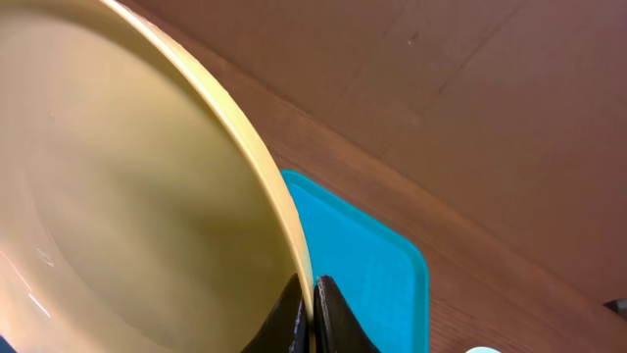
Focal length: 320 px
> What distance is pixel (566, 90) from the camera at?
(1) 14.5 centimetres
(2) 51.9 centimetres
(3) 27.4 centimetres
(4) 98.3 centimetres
(2)
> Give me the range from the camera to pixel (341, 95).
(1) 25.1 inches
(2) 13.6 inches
(1)
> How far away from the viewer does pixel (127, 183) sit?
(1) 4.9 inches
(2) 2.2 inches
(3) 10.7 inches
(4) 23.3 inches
(1)
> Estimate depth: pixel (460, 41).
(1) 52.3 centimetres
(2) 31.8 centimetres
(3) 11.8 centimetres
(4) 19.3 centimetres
(1)
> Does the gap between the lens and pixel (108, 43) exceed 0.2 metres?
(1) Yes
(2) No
(2)
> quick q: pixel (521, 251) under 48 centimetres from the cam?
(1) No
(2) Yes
(1)
